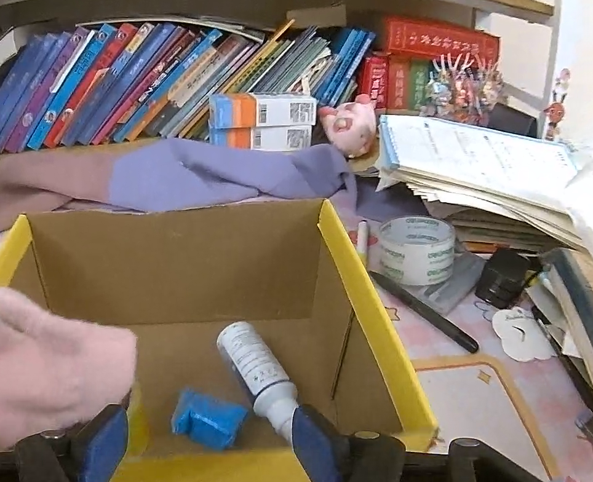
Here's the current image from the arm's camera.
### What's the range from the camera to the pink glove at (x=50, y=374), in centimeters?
about 23.2 cm

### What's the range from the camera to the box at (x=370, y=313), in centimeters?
about 25.6 cm

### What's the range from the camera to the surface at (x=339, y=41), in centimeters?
about 67.3 cm

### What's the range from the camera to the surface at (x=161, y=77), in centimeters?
about 64.0 cm

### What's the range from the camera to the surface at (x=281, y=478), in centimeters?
about 17.4 cm

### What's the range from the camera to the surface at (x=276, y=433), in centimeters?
about 29.6 cm

